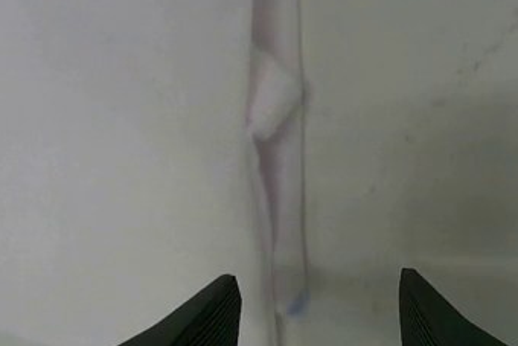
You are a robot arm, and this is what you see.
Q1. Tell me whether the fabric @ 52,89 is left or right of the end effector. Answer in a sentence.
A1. To grasp the fabric @ 52,89, the jaws have to slide left.

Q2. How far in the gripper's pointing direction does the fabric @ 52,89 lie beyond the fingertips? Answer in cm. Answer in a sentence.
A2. Ignoring sideways offset, the fabric @ 52,89 is ahead of the fingertips along the gripper's axis by 8.1 cm.

